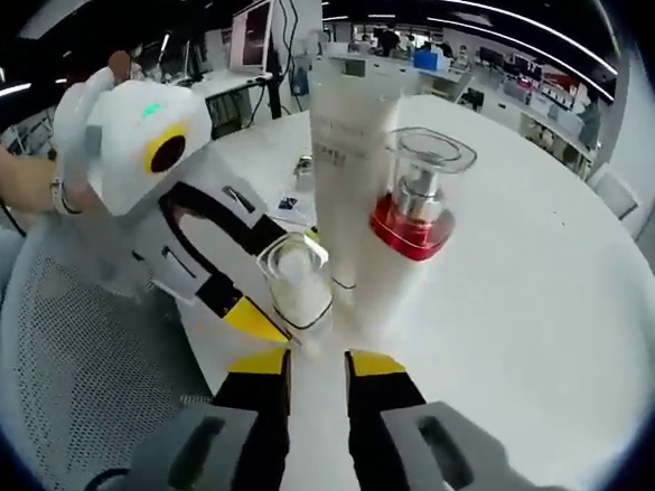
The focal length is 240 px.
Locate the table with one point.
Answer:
(546, 303)

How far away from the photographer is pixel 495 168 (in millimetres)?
411

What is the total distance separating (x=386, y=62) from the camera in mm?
2147

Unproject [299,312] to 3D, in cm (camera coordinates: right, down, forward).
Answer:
(-1.5, 3.7, 12.5)

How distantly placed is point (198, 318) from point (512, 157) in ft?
2.51

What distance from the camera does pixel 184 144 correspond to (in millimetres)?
92

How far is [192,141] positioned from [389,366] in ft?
0.46

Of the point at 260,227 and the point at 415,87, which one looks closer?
the point at 260,227

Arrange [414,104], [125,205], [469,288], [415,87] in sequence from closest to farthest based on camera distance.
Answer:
[125,205] < [469,288] < [414,104] < [415,87]

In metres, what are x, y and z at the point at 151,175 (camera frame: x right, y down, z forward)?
(-0.081, -0.033, 0.084)

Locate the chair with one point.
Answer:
(86,359)

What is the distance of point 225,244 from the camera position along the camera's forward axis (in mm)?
272

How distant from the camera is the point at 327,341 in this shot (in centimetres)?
19.5

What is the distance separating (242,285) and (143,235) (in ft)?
0.44

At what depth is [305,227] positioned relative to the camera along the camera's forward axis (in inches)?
11.33

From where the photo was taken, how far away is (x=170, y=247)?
0.12m

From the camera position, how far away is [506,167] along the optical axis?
0.42 meters

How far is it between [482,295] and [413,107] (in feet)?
2.31

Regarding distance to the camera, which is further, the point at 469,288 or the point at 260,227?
the point at 469,288
